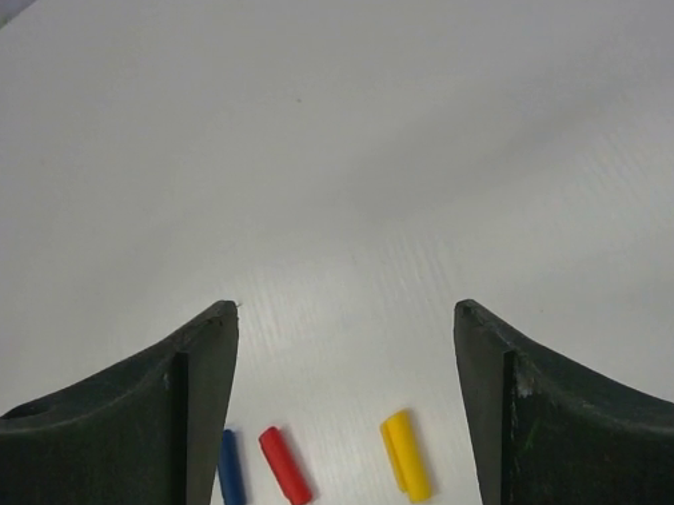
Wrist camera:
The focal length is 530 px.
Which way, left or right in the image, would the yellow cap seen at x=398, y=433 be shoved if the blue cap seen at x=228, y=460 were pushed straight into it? right
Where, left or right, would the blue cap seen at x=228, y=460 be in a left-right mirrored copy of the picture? right
